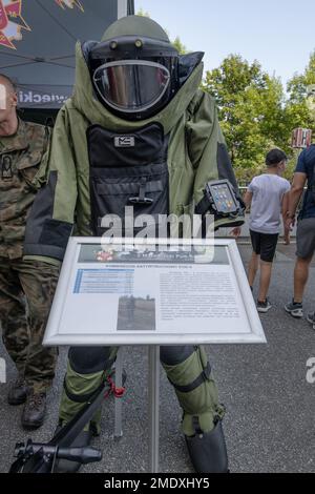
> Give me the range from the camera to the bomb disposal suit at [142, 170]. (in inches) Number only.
84.0
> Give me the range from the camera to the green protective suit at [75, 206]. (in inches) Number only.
86.3
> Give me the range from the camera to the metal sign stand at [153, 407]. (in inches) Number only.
72.2
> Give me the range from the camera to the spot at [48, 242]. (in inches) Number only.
81.1
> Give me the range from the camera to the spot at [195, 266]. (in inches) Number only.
70.0
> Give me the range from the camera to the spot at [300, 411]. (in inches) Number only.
111.4
